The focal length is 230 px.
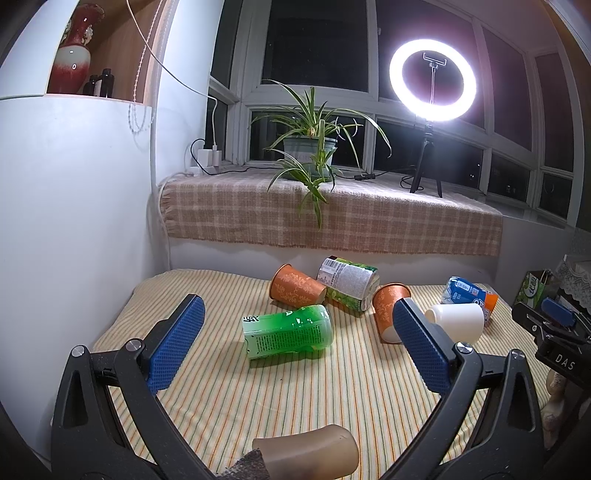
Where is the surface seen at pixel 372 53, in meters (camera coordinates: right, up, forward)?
(0.424, 1.012, 0.926)

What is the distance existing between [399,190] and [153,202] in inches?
24.83

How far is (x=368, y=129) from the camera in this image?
109.7 centimetres

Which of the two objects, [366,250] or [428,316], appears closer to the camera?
[428,316]

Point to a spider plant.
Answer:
(310, 147)

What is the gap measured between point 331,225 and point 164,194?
398mm

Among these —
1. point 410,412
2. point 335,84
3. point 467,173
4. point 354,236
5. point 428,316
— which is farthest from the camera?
point 467,173

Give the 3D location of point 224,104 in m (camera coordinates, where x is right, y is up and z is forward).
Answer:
(-0.360, 0.642, 0.961)

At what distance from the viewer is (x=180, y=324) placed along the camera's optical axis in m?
0.081

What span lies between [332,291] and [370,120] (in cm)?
37.0

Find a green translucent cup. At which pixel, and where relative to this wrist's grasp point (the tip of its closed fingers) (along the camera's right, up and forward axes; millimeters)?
[288,330], offset (-10, -87, 138)

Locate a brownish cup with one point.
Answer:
(314, 454)

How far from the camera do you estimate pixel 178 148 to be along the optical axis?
552 mm

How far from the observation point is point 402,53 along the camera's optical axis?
17.56 inches

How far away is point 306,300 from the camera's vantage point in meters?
0.360

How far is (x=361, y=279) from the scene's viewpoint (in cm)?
36.0

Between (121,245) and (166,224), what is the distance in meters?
0.139

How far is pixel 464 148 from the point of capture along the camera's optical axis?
3.638ft

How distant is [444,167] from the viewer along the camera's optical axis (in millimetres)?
1168

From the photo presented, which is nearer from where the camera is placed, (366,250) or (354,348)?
(354,348)
